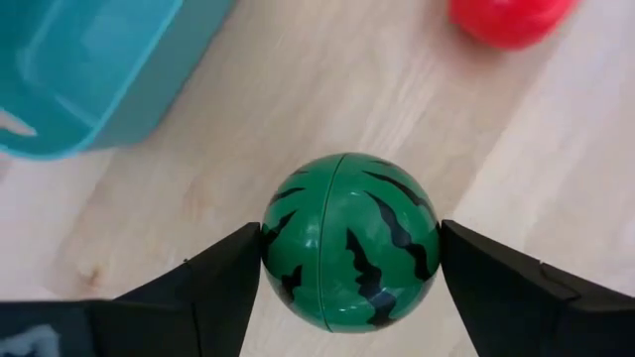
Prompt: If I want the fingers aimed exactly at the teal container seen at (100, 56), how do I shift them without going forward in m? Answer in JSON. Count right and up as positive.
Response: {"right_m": -0.134, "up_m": 0.059}

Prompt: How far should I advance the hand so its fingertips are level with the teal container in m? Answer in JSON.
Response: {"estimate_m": 0.097}

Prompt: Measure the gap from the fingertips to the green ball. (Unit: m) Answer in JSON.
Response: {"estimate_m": 0.021}

